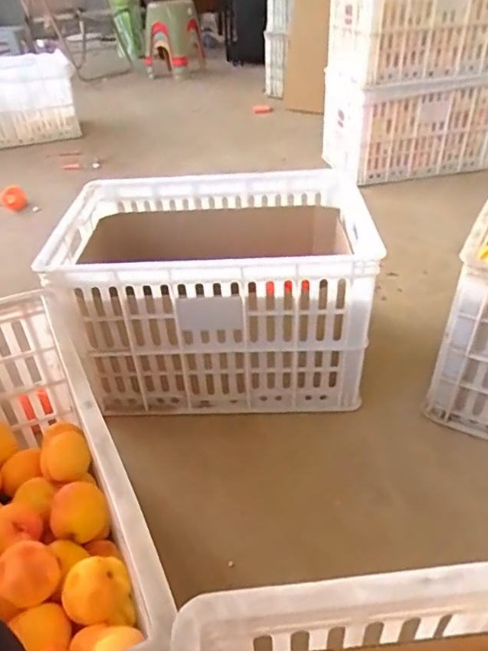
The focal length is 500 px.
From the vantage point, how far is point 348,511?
755mm

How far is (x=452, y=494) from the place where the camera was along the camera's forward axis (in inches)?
29.94

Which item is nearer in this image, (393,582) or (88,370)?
(393,582)

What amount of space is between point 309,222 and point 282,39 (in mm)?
1690

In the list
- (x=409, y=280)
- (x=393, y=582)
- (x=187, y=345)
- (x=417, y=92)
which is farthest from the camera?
(x=417, y=92)

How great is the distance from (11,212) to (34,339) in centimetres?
117.1

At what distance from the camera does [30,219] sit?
5.506ft

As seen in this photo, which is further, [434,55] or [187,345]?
[434,55]

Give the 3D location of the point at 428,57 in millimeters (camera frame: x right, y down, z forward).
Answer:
(509, -738, 1430)

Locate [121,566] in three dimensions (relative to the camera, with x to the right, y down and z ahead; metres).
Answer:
(-0.133, 0.262, 0.532)

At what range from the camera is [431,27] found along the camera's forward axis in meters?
1.385

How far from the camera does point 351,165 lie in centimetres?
168.0

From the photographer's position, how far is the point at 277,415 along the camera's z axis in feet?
2.811

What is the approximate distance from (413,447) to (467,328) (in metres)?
0.218

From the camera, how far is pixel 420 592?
32.8 centimetres

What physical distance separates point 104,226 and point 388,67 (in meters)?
0.954

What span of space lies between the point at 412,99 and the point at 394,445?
1.105 metres

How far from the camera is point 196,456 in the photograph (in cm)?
81.3

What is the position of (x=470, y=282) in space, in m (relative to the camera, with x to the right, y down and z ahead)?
(0.306, -0.058, 0.692)

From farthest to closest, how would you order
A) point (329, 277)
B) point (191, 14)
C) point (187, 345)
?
point (191, 14) > point (187, 345) > point (329, 277)

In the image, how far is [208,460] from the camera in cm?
80.9

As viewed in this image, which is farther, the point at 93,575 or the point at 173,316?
the point at 173,316

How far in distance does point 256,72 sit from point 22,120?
3.792ft
